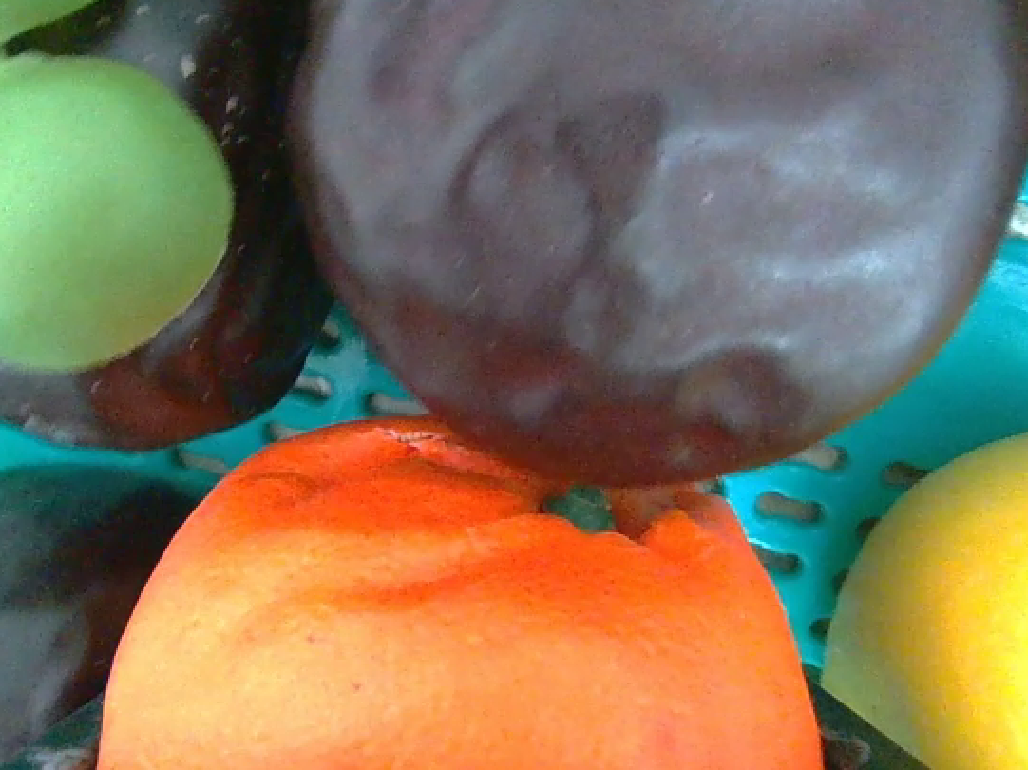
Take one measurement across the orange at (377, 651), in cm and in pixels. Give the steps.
Actual span ≈ 6.0 cm
Edges: (118, 651), (795, 651)
Span in the image = 795 − 118 = 677 px
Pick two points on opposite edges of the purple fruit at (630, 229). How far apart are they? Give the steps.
Actual span ≈ 5.1 cm
Edges: (310, 229), (1004, 229)
Span in the image = 1004 − 310 = 694 px
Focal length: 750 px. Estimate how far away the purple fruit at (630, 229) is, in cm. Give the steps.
Distance from the camera = focal length × actual span ÷ span in the image = 750 × 5.1 ÷ 694 = 5.5 cm
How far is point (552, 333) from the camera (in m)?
0.056
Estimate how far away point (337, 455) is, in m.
0.074
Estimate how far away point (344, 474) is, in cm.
7.2
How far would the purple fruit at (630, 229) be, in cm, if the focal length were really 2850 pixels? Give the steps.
Distance from the camera = focal length × actual span ÷ span in the image = 2850 × 5.1 ÷ 694 = 20.9 cm
